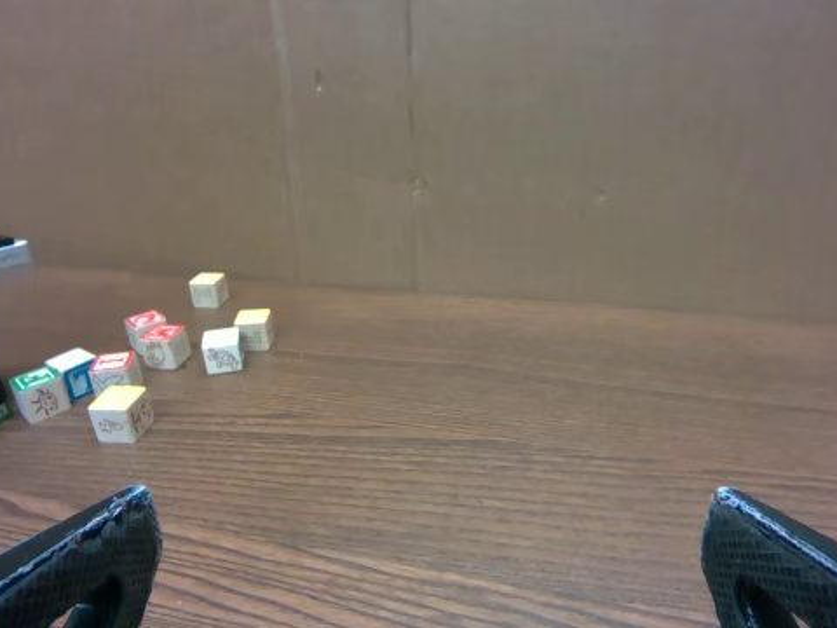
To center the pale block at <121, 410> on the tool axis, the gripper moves 219 mm to the left and 159 mm down.
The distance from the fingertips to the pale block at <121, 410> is 376 mm.
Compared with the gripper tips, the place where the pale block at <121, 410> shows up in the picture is higher.
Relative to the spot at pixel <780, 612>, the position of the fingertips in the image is higher.
